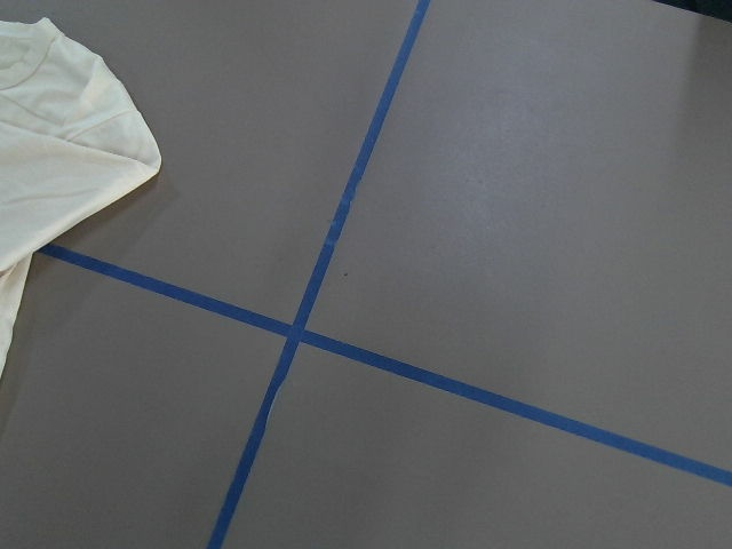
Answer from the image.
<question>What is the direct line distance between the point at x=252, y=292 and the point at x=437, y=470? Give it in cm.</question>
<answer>19.4 cm</answer>
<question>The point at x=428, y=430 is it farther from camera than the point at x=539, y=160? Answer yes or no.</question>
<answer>no</answer>
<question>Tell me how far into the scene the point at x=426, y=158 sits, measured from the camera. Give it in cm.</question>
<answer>45.0 cm</answer>
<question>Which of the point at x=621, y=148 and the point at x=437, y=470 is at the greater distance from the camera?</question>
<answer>the point at x=621, y=148</answer>
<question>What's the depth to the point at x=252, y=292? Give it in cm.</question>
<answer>41.8 cm</answer>
